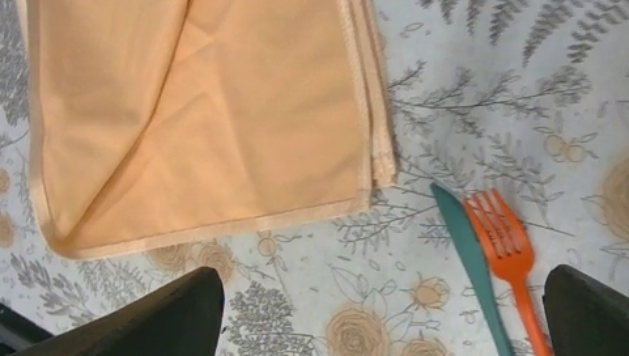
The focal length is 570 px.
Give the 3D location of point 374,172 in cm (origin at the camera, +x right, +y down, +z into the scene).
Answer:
(3.3, -0.3, 30.0)

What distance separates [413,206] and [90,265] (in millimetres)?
257

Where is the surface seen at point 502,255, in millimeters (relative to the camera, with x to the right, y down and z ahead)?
(92, 38, 266)

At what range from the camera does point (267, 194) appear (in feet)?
1.114

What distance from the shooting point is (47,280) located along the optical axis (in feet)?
1.490

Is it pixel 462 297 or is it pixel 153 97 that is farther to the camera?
pixel 153 97

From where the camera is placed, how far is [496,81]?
265 mm

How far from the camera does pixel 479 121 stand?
27.1cm

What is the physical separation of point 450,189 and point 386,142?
0.136ft

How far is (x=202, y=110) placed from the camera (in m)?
0.360

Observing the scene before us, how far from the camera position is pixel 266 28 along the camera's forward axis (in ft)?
1.085

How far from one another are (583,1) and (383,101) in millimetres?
106

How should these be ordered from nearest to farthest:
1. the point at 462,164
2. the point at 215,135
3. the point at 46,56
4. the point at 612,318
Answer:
1. the point at 612,318
2. the point at 462,164
3. the point at 215,135
4. the point at 46,56

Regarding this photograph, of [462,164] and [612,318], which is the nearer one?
[612,318]

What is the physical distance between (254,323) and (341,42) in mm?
177

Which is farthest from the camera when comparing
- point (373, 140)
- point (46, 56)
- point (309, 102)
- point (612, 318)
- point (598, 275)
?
point (46, 56)

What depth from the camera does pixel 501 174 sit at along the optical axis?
26.7 centimetres

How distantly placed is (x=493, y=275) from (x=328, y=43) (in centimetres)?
15.0

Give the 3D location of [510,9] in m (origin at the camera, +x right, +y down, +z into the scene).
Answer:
(0.092, -0.079, 0.260)

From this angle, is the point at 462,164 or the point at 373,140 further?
the point at 373,140

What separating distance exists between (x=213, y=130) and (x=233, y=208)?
4.9 cm

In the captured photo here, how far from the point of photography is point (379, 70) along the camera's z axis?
0.975 ft

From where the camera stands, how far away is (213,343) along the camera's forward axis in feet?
0.476
